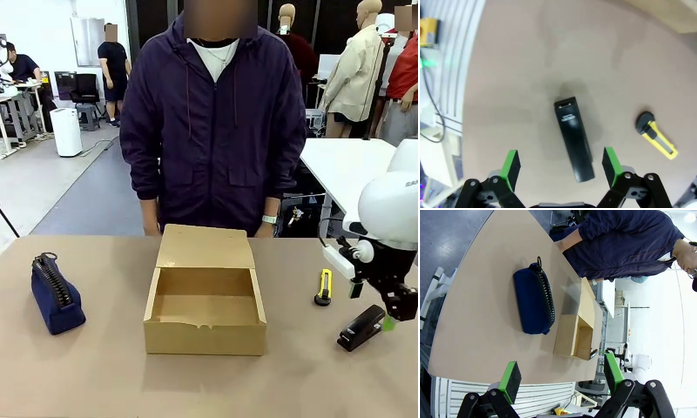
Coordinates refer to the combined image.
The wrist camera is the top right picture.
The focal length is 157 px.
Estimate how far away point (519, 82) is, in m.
0.220
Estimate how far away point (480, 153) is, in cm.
25.8
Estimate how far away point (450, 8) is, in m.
0.287
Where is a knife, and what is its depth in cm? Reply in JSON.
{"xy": [657, 135], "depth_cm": 23.7}
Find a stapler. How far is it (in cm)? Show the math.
Position in the image: (574, 139)
Endpoints: (564, 143), (586, 136)
Size in pixels = √((586 - 564)² + (143 - 136)²) = 23 px
Real size ≈ 3.0 cm
Depth = focal length · real size / size in pixels = 157 · 3.0 / 23 = 20.5 cm
